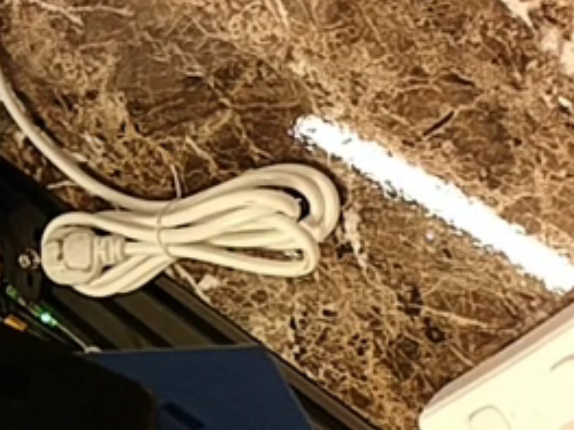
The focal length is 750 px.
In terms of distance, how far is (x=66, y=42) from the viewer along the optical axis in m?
0.398

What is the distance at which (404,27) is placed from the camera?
0.294 metres

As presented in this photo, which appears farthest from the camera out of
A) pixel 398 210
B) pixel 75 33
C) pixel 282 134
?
pixel 75 33

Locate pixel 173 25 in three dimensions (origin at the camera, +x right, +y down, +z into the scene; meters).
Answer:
(-0.053, -0.093, 0.356)

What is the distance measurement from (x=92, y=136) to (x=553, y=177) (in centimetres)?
24.9

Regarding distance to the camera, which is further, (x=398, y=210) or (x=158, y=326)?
(x=158, y=326)

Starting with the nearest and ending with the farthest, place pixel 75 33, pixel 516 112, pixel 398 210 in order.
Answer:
pixel 516 112
pixel 398 210
pixel 75 33

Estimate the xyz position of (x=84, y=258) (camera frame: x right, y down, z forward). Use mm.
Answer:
(-103, 22, 370)

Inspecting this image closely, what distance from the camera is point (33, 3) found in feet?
1.324

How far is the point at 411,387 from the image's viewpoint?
0.336 meters

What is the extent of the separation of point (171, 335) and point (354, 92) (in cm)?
18.1

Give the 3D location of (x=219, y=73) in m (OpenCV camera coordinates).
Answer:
(-0.031, -0.067, 0.349)

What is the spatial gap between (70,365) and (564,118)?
231mm

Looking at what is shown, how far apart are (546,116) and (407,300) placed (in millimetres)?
102

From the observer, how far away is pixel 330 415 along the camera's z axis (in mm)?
366

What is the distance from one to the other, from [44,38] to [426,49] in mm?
227

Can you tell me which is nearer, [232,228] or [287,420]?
[287,420]

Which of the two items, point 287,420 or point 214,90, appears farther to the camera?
point 214,90

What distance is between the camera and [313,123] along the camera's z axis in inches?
12.95

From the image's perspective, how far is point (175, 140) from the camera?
0.374 metres

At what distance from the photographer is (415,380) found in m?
0.334

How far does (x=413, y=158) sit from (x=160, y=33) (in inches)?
5.57

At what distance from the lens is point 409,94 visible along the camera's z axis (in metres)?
0.301
